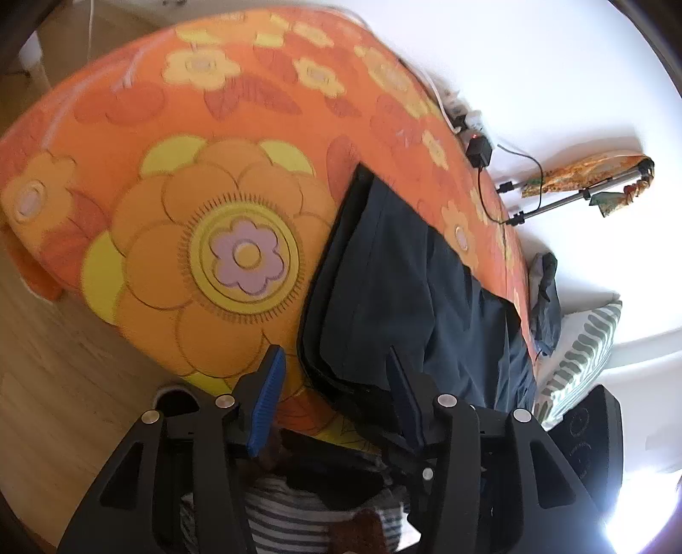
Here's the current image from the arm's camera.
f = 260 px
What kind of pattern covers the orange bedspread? Floral
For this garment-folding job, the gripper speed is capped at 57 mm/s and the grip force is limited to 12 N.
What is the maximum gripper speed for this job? 57 mm/s
depth of the point at (x=386, y=101)
(Unit: millimetres) Answer in JSON. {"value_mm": 264}
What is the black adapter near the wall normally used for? It is used to supply power from an outlet to an electrical device.
Taking depth into account, what's the distance between the point at (x=486, y=308) and the orange flowered bed near (x=205, y=179) (millimetres)? Answer in JSON. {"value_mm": 308}
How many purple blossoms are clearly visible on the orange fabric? There is one purple blossom.
Tell me the distance from the camera to the orange flowered bed near (x=205, y=179). (Unit: millimetres) Answer in JSON. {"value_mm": 118}
